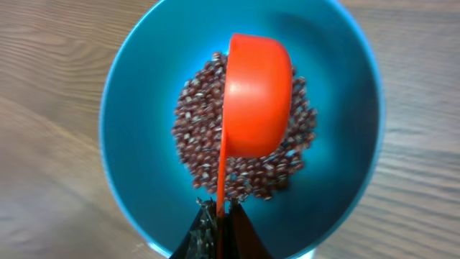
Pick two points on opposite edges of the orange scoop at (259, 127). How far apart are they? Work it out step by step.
Real size ≈ 2.7 cm
Endpoints: (223, 124), (284, 130)
Apparent size = √((284 - 223)² + (130 - 124)²) = 61 px
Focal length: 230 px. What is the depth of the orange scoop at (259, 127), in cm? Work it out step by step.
Depth = focal length × real size / apparent size = 230 × 2.7 / 61 = 10.2 cm
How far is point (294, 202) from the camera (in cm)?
15.3
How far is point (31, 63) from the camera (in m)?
0.366
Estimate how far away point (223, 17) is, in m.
0.166
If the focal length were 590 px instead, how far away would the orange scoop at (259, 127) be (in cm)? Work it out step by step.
Depth = focal length × real size / apparent size = 590 × 2.7 / 61 = 26.1 cm
